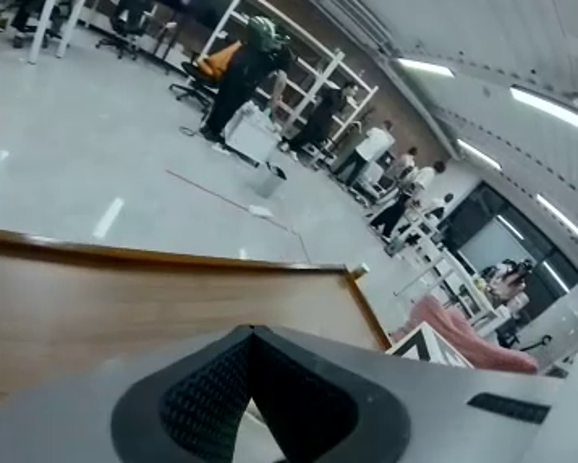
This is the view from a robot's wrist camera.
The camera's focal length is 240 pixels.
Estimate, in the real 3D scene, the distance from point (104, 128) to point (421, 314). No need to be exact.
Approximately 2.5 m
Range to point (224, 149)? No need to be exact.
Approximately 2.4 m
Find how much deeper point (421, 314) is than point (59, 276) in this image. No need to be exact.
Approximately 1.3 m
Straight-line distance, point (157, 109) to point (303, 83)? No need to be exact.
Approximately 3.0 m
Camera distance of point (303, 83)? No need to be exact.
Approximately 4.1 m
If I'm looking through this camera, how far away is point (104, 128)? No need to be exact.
Approximately 1.3 m
